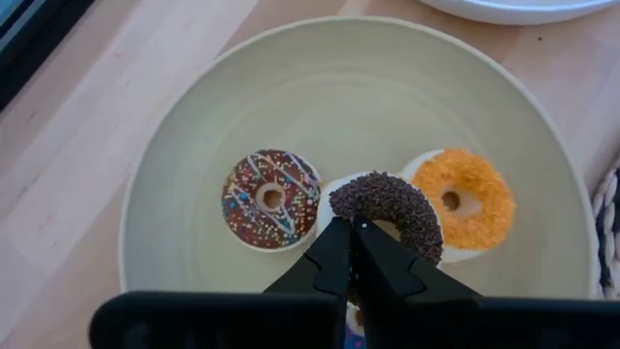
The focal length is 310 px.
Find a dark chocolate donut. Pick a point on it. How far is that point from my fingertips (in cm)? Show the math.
Where the fingertips would meet: pixel (341, 232), depth ~ 11.0 cm
Dark chocolate donut: pixel (387, 205), depth ~ 11.0 cm
Forward = object depth - fingertip depth = 11.0 - 11.0 = 0.0 cm
Right of the fingertips ~ 1.6 cm
Down from the fingertips ~ -0.9 cm
Distance = sqrt(forward**2 + right**2 + down**2) = sqrt(0.0**2 + 1.6**2 + (-0.9)**2) = 1.8 cm
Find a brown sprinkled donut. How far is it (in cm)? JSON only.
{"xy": [272, 198], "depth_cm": 14.0}
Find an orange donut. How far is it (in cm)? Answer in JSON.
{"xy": [465, 198], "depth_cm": 12.9}
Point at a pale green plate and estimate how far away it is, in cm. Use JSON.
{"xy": [358, 127], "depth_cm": 15.8}
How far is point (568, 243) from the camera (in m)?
0.12
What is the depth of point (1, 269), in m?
0.16
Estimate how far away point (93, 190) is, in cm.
16.8
